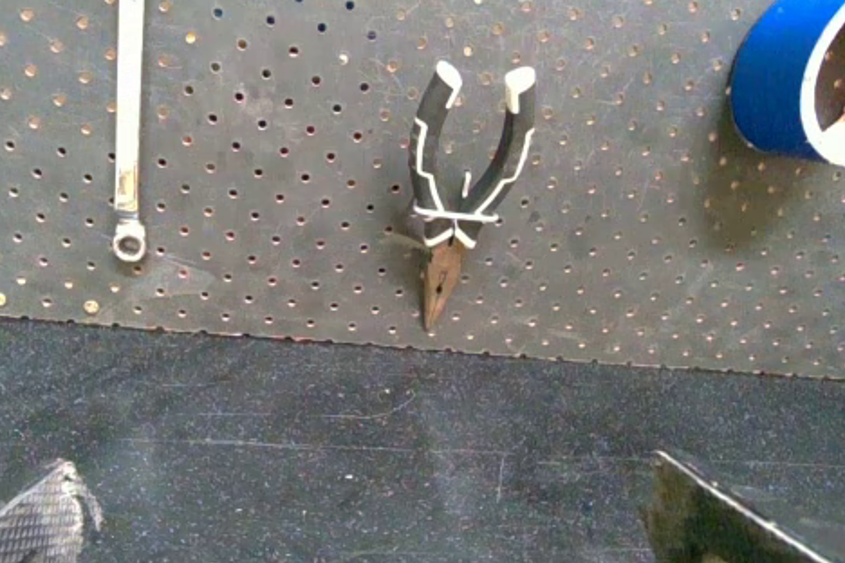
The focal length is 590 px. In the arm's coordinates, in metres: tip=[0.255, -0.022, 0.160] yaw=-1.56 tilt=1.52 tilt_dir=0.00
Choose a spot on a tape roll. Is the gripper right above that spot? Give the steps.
Tape roll: at (833, 105)
Going straight down, the gripper lands: below the picture
Offset right in the picture ≈ 0.262 m
Offset up in the picture ≈ 0.274 m
Picture right, in the arm's axes = (cos(yaw), sin(yaw)) = (cos(-1.56), sin(-1.56)) = (0.011, -1.000)
Picture up, in the arm's axes = (-sin(yaw), cos(yaw)) = (1.000, 0.011)
Move = offset right × picture right + offset up × picture up = 0.262 × (0.011, -1.000) + 0.274 × (1.000, 0.011) = (0.277, -0.259) m
Goal = tip + move = (0.255, -0.022) + (0.277, -0.259) = (0.532, -0.281) m
Length of the move = √(0.277² + (-0.259)²) = 0.379 m
Lined up (within 0.02 m)? 0.379 ≥ 0.02, so no
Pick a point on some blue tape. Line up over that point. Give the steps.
Blue tape: at (771, 76)
Going straight down, the gripper lands: below the picture
Offset right in the picture ≈ 0.203 m
Offset up in the picture ≈ 0.248 m
Picture right, in the arm's axes = (cos(yaw), sin(yaw)) = (cos(-1.56), sin(-1.56)) = (0.011, -1.000)
Picture up, in the arm's axes = (-sin(yaw), cos(yaw)) = (1.000, 0.011)
Move = offset right × picture right + offset up × picture up = 0.203 × (0.011, -1.000) + 0.248 × (1.000, 0.011) = (0.250, -0.200) m
Goal = tip + move = (0.255, -0.022) + (0.250, -0.200) = (0.505, -0.222) m
Length of the move = √(0.250² + (-0.200)²) = 0.320 m
Lined up before moving (within 0.02 m)? 0.320 ≥ 0.02, so no
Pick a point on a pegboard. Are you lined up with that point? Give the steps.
Pegboard: at (679, 253)
Going straight down, the gripper lands: below the picture
Offset right in the picture ≈ 0.213 m
Offset up in the picture ≈ 0.267 m
Picture right, in the arm's axes = (cos(yaw), sin(yaw)) = (cos(-1.56), sin(-1.56)) = (0.011, -1.000)
Picture up, in the arm's axes = (-sin(yaw), cos(yaw)) = (1.000, 0.011)
Move = offset right × picture right + offset up × picture up = 0.213 × (0.011, -1.000) + 0.267 × (1.000, 0.011) = (0.269, -0.210) m
Goal = tip + move = (0.255, -0.022) + (0.269, -0.210) = (0.524, -0.232) m
Length of the move = √(0.269² + (-0.210)²) = 0.341 m
Lined up (within 0.02 m)? 0.341 ≥ 0.02, so no
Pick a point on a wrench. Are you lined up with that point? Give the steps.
Wrench: at (127, 208)
Going straight down, the gripper lands: below the picture
Offset right in the picture ≈ -0.121 m
Offset up in the picture ≈ 0.234 m
Picture right, in the arm's axes = (cos(yaw), sin(yaw)) = (cos(-1.56), sin(-1.56)) = (0.011, -1.000)
Picture up, in the arm's axes = (-sin(yaw), cos(yaw)) = (1.000, 0.011)
Move = offset right × picture right + offset up × picture up = -0.121 × (0.011, -1.000) + 0.234 × (1.000, 0.011) = (0.233, 0.124) m
Goal = tip + move = (0.255, -0.022) + (0.233, 0.124) = (0.488, 0.102) m
Length of the move = √(0.233² + 0.124²) = 0.264 m
Lined up (within 0.02 m)? 0.264 ≥ 0.02, so no
